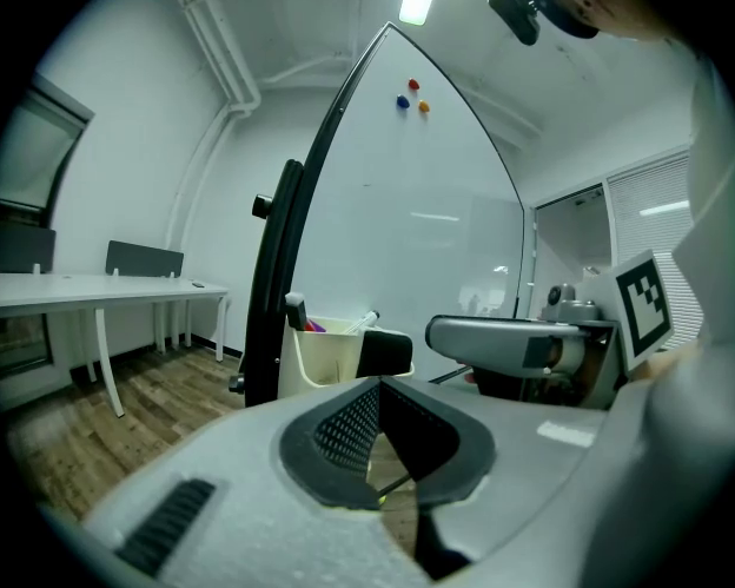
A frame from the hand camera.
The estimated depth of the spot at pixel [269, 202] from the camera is 15.7 cm.
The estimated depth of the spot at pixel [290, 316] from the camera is 14.4 cm.
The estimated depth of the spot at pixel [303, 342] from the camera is 15.3 cm.
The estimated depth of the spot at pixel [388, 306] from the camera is 27.1 cm.
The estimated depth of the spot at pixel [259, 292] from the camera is 16.5 cm.
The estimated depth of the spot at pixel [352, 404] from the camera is 7.9 cm.
